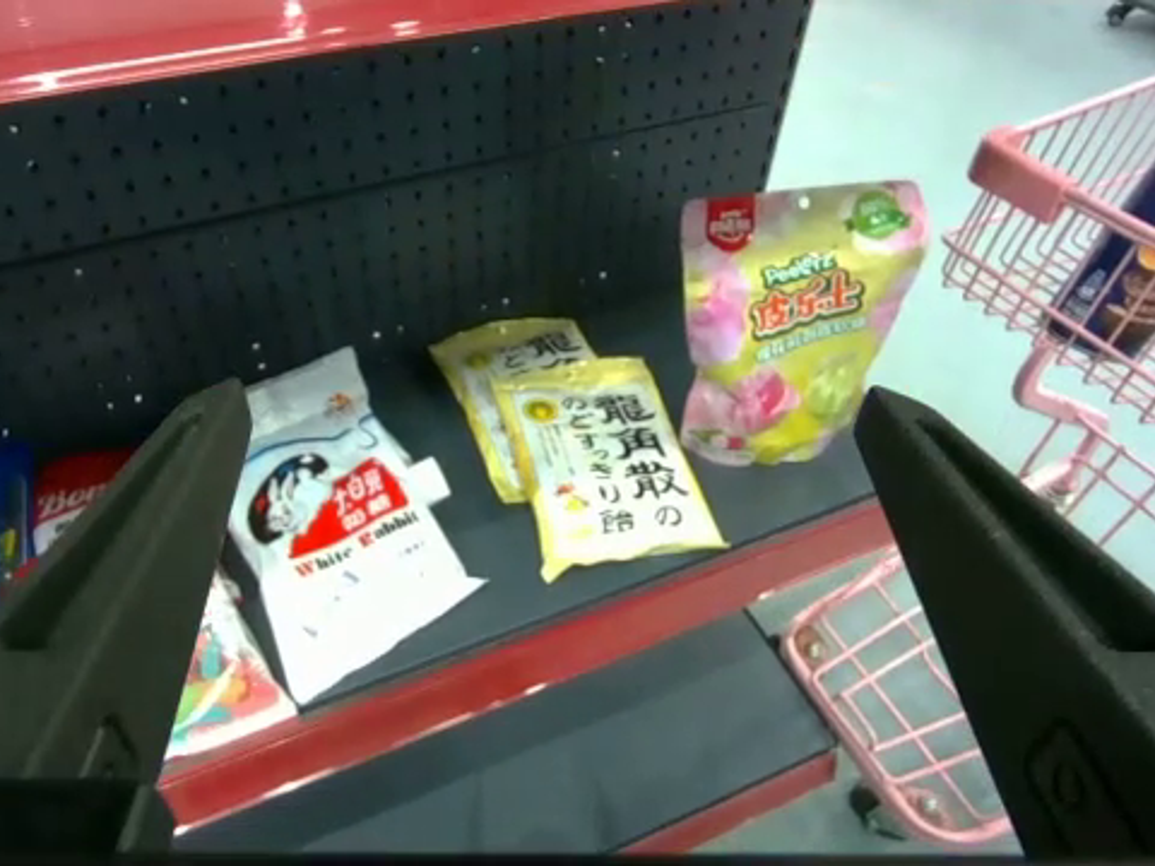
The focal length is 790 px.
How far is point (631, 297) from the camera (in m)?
0.743
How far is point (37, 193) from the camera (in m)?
0.490
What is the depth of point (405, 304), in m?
0.654
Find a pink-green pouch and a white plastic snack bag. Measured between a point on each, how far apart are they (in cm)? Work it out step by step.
Pink-green pouch: pixel (790, 289), depth: about 52.8 cm
White plastic snack bag: pixel (333, 515), depth: about 52.1 cm
Gap in the image plane: about 34.2 cm
Depth gap = 52.8 - 52.1 = 0.7 cm
Distance = sqrt(gap in the image plane^2 + depth gap^2) = sqrt(34.2^2 + 0.7^2) = 34.2 cm
